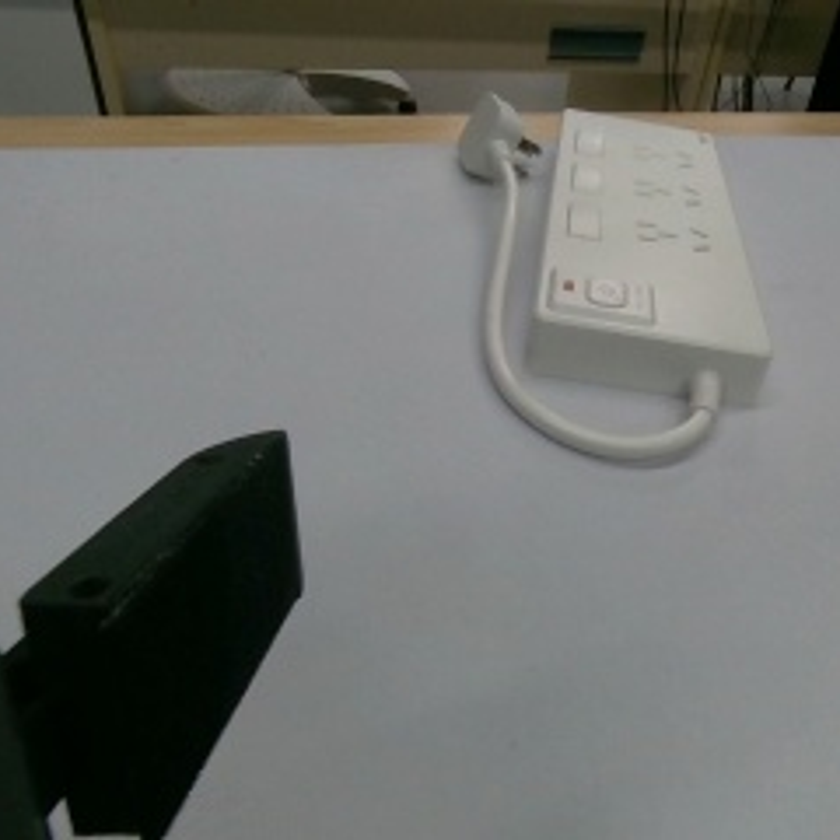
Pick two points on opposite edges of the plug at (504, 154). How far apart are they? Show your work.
Real size ≈ 3.9 cm
Edge pixels: (470, 120), (524, 174)
Size in pixels = √((524 - 470)² + (174 - 120)²) = 76 px
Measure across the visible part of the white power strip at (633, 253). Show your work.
Real size ≈ 8.4 cm
Edge pixels: (546, 242), (750, 270)
Size in pixels = √((750 - 546)² + (270 - 242)²) = 206 px
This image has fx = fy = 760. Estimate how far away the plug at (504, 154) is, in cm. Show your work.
Distance = focal length · real size / size in pixels = 760 · 3.9 / 76 = 39.0 cm
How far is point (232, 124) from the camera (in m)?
0.46
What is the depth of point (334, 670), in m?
0.18
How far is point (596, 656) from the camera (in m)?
0.19
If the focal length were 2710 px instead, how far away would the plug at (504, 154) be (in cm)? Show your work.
Distance = focal length · real size / size in pixels = 2710 · 3.9 / 76 = 139.1 cm
